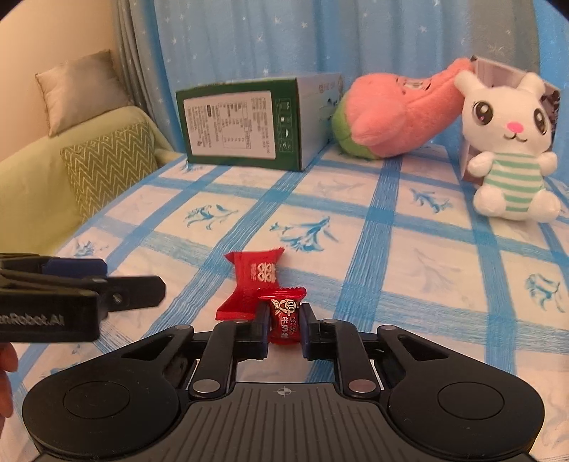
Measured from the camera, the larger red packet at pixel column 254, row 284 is 18.2 cm away.
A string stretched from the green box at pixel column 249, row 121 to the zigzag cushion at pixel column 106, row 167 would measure 82.7 cm.
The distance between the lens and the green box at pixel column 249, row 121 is 33.0 cm.
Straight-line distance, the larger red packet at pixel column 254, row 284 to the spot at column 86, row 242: 25.0 cm.
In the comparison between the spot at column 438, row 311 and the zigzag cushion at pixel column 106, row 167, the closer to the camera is the spot at column 438, row 311.
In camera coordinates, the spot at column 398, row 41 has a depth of 43.2 cm.
